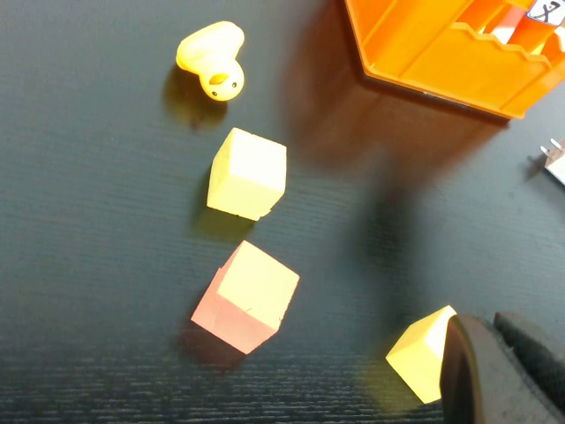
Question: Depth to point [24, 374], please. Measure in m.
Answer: about 0.237 metres

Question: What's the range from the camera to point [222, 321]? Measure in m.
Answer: about 0.275 metres

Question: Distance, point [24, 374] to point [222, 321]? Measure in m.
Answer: about 0.093 metres

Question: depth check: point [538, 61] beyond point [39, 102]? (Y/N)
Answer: Y

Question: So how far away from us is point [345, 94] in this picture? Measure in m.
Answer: about 0.464 metres

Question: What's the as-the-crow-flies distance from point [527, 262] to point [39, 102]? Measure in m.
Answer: about 0.397 metres

